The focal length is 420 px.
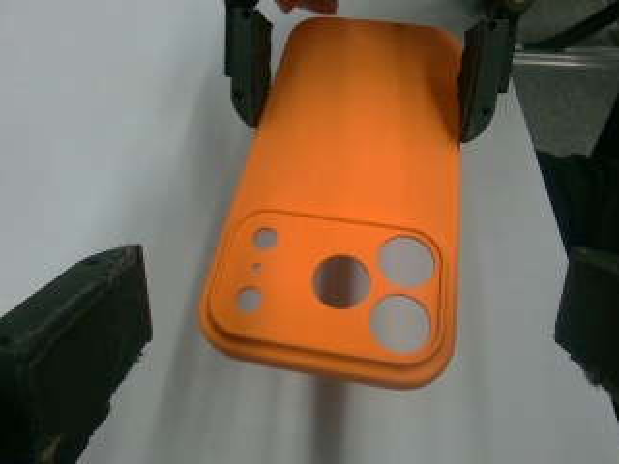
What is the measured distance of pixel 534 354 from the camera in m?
0.193

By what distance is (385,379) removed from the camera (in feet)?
0.367

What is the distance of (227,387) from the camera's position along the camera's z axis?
0.187 metres

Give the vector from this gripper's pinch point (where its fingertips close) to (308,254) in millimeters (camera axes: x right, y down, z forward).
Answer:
(-12, -1, 15)

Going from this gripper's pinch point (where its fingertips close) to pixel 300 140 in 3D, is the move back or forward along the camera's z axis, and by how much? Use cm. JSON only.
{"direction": "forward", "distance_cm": 3.9}

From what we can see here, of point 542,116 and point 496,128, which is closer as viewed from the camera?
point 496,128

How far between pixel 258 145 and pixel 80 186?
0.147 metres

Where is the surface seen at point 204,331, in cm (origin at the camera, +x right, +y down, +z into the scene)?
(-2.9, 2.8, 11.8)

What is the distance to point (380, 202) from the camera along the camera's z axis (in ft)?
0.450

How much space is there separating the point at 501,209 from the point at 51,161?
267 mm

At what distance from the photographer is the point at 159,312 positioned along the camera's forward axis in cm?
20.5

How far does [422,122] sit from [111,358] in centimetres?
12.8

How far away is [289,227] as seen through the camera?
133 millimetres

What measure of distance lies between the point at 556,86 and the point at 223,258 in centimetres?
142.1

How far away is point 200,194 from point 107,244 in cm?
5.6

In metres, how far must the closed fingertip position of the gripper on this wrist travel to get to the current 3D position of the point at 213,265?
0.043

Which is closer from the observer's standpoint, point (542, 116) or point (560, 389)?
point (560, 389)

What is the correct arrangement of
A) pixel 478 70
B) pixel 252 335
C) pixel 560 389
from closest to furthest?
pixel 252 335 < pixel 478 70 < pixel 560 389

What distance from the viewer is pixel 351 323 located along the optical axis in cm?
11.7

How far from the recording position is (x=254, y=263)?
0.126 meters

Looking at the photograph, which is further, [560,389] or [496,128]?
[496,128]

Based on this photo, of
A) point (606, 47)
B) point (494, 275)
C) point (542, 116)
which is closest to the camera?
point (494, 275)

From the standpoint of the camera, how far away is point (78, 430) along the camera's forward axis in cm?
6.4

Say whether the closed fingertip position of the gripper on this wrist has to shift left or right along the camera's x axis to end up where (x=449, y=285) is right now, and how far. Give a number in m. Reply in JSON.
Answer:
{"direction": "right", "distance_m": 0.030}

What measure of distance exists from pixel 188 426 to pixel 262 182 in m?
0.111

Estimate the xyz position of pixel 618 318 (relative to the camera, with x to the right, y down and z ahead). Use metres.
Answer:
(0.054, 0.015, 0.072)

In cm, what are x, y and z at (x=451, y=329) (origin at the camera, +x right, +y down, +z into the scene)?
(4.0, 2.7, 11.7)
